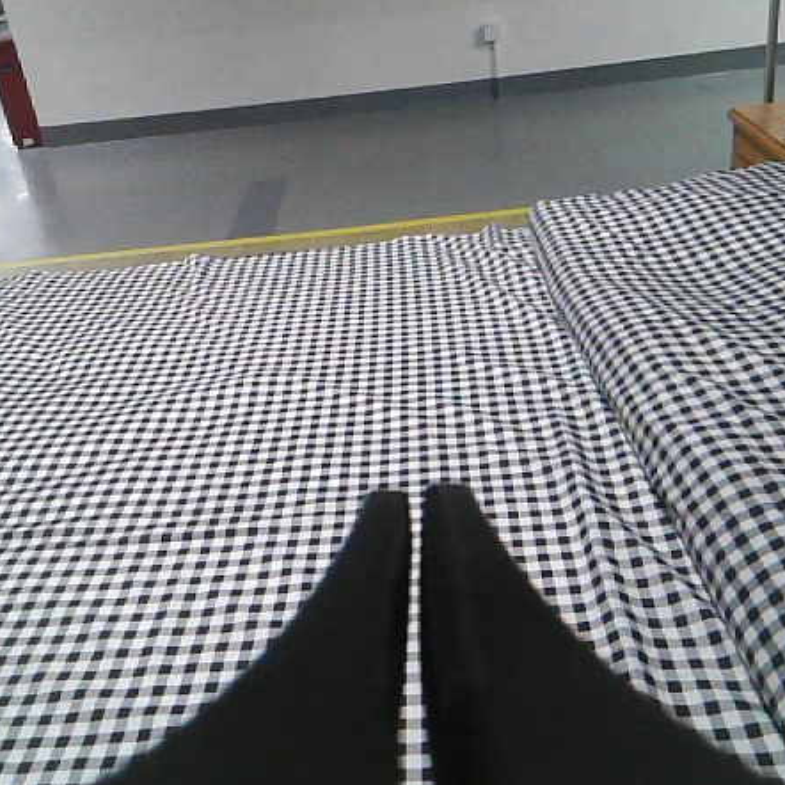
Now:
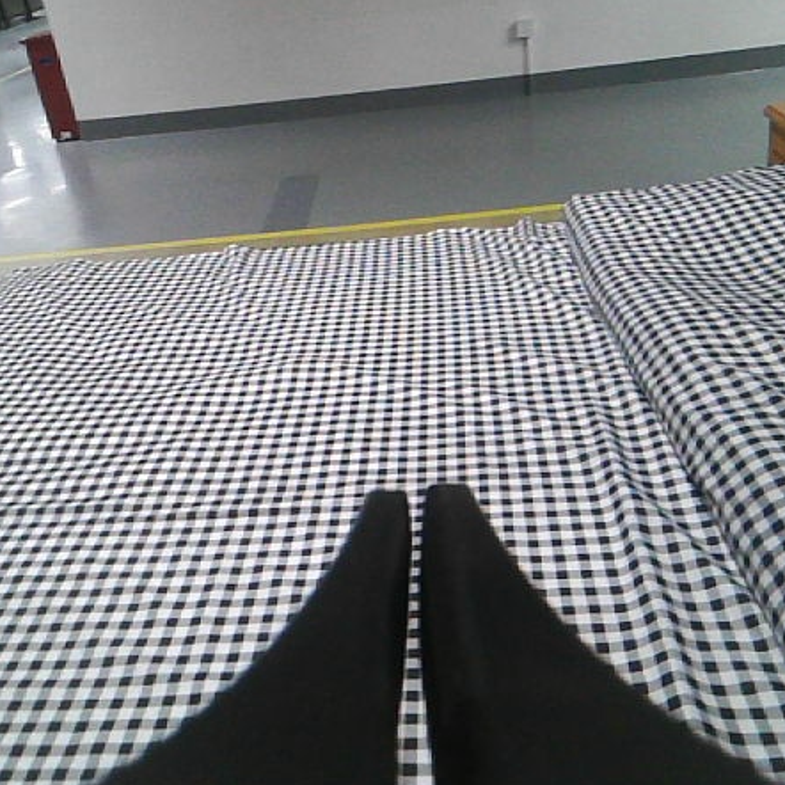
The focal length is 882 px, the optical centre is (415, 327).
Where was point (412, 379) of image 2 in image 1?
[375, 391]
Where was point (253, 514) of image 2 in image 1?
[209, 535]
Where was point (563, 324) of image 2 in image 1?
[528, 332]
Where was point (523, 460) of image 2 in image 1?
[486, 474]
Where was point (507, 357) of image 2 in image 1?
[471, 367]
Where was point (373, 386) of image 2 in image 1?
[335, 399]
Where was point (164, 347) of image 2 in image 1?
[120, 361]
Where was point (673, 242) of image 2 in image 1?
[638, 248]
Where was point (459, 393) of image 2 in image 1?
[422, 405]
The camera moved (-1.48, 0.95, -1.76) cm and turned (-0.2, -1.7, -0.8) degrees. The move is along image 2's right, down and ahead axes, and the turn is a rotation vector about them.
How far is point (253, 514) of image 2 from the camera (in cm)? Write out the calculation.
Same point in image 1: (209, 535)
Lens distortion: small
With the camera's turn undone = (209, 535) rotated by (0.2, 1.7, 0.8) degrees = (234, 528)
Shift in x = 234 - 253 = -19 px
Pixels from centre = 234 - 415 = -181 px
Depth = (focal length * move right - pixels from centre * move ahead) / shift = (882 * (-1.48) - (-181) * (-1.76)) / (-19) = (-1305.36 - 318.56) / (-19) = -1623.92 / (-19) = 85.5 cm
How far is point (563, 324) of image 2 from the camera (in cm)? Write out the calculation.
Same point in image 1: (528, 332)
Lens distortion: small
With the camera's turn undone = (528, 332) rotated by (0.2, 1.7, 0.8) degrees = (555, 331)
Shift in x = 555 - 563 = -8 px, too small to triangulate
Depth by eye ~ 115.2 cm
